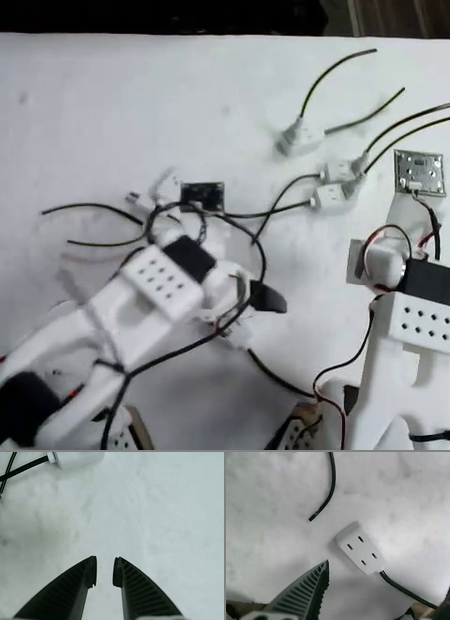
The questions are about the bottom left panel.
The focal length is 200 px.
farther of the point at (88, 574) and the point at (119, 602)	The point at (119, 602).
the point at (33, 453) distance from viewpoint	20.3 cm.
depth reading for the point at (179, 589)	21.5 cm.
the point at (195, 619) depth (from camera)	21.7 cm.
